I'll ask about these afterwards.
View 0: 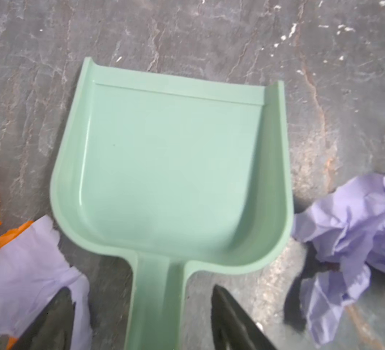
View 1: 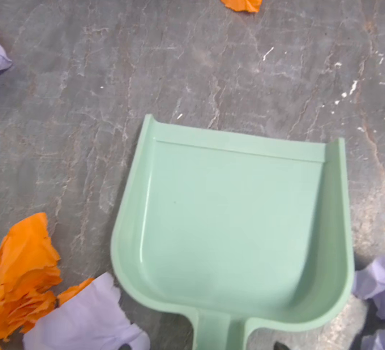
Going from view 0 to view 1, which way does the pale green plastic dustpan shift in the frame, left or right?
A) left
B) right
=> B
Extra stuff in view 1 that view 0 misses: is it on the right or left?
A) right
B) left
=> B
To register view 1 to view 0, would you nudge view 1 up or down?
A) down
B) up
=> B
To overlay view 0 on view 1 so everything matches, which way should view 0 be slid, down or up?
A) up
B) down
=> B
